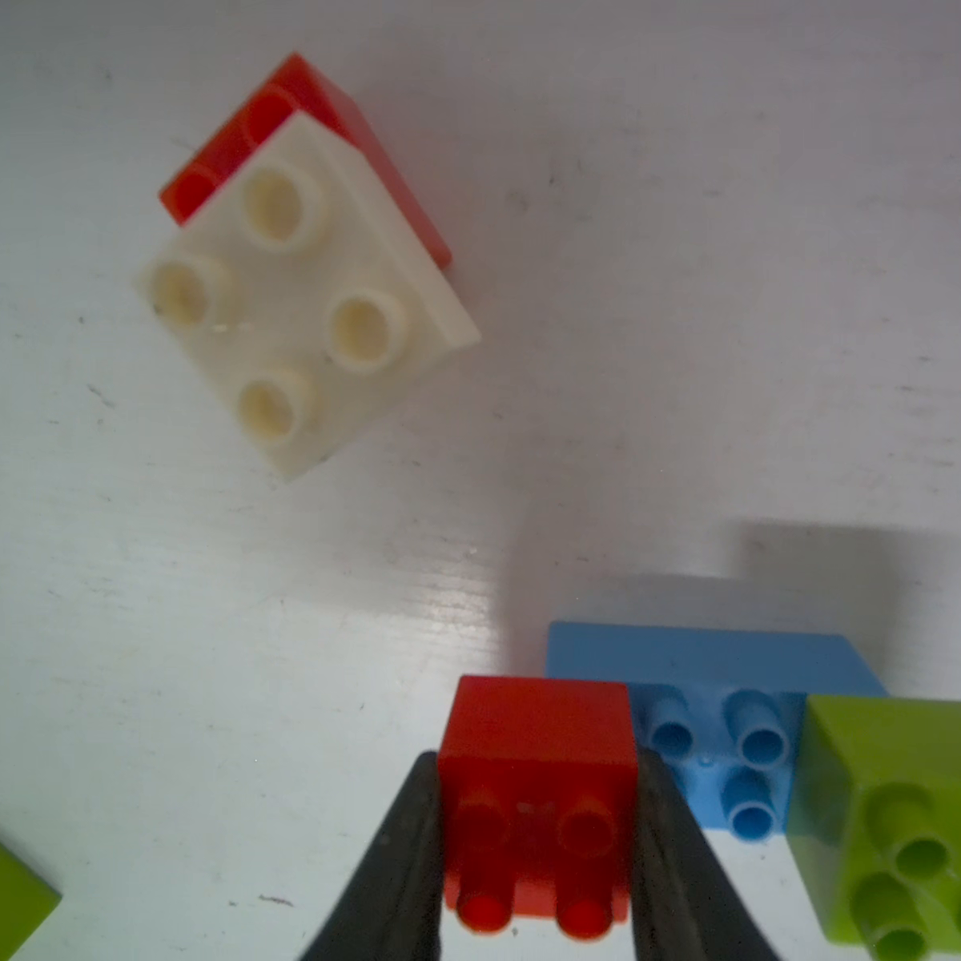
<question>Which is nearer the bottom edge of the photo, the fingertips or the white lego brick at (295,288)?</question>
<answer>The fingertips.</answer>
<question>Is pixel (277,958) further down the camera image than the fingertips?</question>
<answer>Yes.</answer>
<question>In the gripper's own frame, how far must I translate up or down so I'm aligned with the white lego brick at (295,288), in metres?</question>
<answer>0.077 m up.</answer>
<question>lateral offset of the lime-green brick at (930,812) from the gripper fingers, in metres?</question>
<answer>0.059 m right.</answer>
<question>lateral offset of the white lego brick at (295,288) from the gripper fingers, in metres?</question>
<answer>0.031 m left.</answer>
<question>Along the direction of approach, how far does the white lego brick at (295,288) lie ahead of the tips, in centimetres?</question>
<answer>0.9 cm.</answer>
